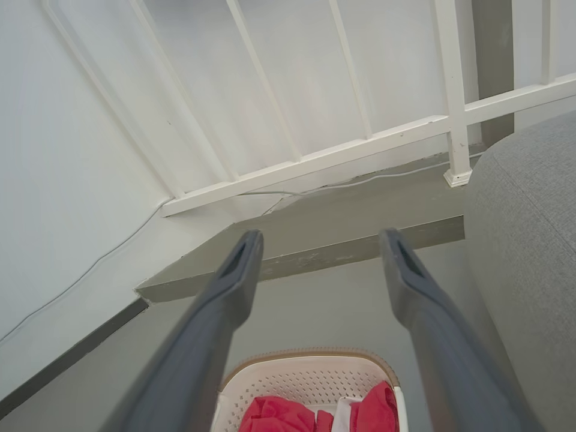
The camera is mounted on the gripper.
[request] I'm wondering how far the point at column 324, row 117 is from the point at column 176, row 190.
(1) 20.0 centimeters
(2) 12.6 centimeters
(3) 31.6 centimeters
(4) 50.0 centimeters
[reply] (4)
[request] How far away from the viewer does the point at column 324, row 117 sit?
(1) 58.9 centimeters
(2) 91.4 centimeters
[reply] (2)
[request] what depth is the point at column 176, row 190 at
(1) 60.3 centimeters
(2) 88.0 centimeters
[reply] (2)
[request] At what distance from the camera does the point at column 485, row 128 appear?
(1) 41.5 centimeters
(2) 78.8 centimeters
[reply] (2)
